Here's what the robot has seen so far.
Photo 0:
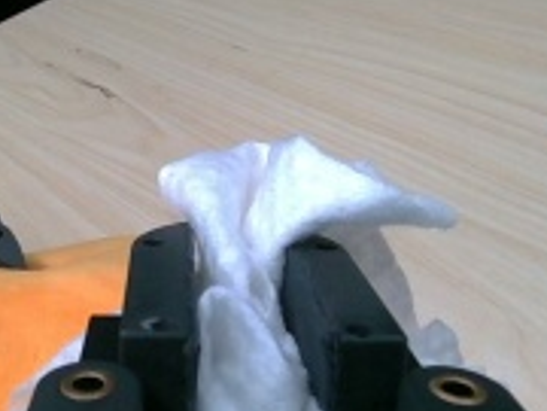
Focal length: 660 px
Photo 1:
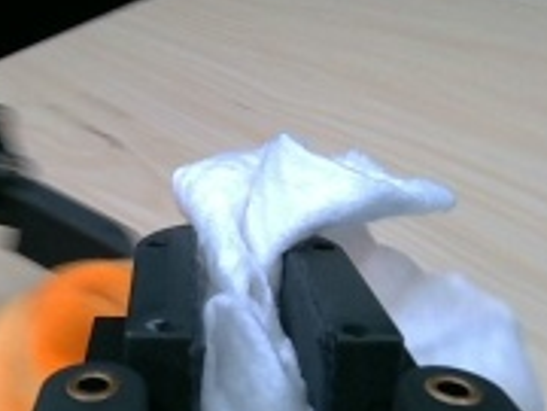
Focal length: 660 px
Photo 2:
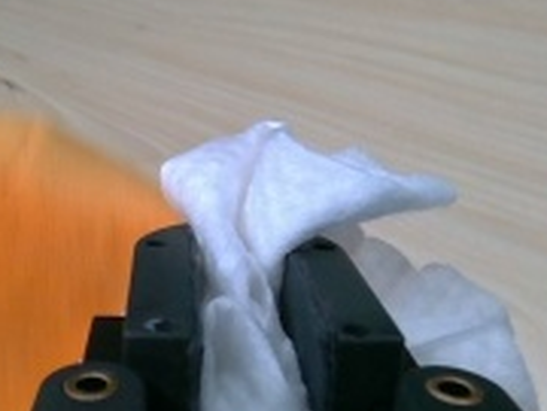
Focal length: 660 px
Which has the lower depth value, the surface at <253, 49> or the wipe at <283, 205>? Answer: the wipe at <283, 205>
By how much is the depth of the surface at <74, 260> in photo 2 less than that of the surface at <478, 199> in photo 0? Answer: 15.4 centimetres
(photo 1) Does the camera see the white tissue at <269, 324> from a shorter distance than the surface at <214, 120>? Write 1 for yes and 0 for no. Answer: 1
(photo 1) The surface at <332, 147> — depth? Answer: approx. 38.1 centimetres
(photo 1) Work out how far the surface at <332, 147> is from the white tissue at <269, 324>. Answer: approx. 29.7 centimetres
